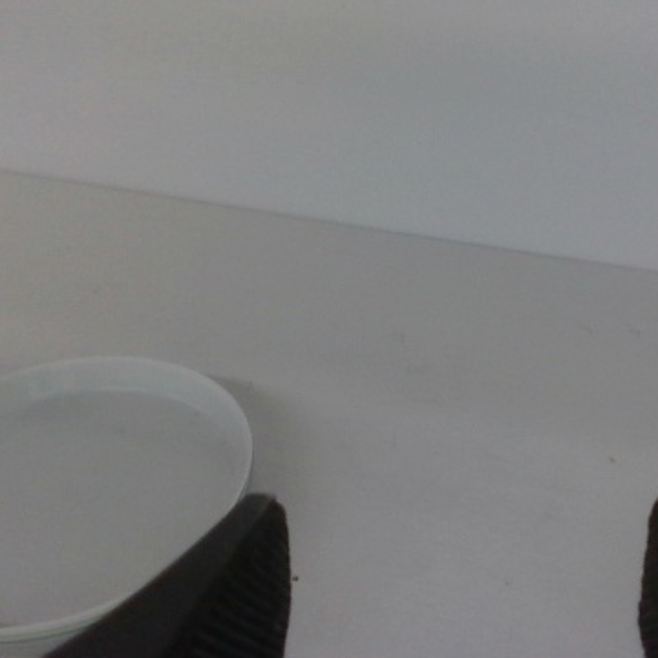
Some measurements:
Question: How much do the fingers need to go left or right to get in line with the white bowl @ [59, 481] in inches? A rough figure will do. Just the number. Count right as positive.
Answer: -8

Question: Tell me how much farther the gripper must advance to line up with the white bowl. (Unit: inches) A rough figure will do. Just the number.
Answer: 11

